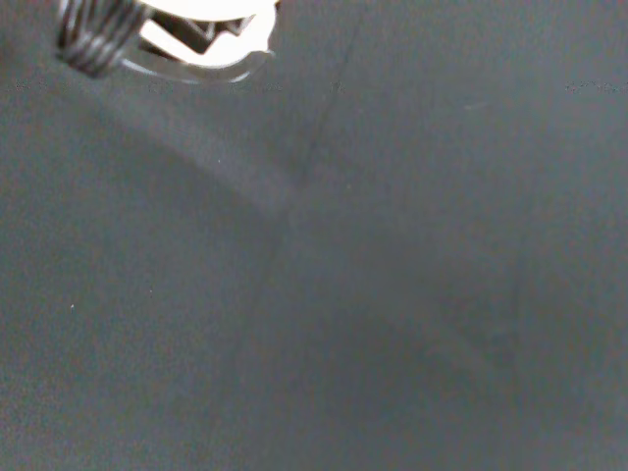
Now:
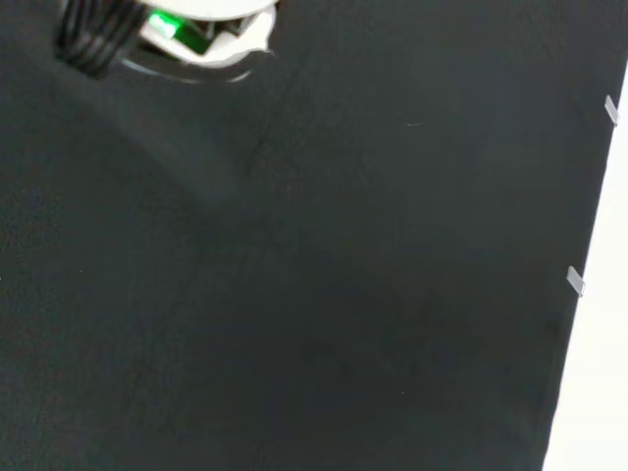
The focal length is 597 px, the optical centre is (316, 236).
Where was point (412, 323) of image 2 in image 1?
[505, 314]
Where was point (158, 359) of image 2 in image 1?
[238, 375]
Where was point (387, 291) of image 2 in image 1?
[472, 283]
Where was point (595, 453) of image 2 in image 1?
out of view
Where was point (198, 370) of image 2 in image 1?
[281, 383]
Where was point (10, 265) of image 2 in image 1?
[80, 294]
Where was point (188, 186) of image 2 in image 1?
[247, 197]
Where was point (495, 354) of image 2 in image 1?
[604, 340]
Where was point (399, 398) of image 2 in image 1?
[503, 397]
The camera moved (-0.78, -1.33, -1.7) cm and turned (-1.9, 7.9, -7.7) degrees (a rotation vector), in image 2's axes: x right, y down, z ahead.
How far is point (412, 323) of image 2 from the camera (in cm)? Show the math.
Same point in image 1: (505, 314)
Lens distortion: small
With the camera's turn undone = (505, 314) rotated by (1.9, -7.9, 7.7) degrees = (407, 310)
Disparity in y = 310 - 323 = -13 px
Pixels from centre = 310 - 236 = 74 px
Depth = (focal length * move down - pixels from centre * move ahead) / disparity = (597 * (-1.33) - 74 * (-1.7)) / (-13) = (-794.01 - (-125.8)) / (-13) = -668.21 / (-13) = 51.4 cm
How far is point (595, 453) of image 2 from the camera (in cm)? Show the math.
Same point in image 1: out of view, so can't triangulate
Estimated depth ~ 67.2 cm
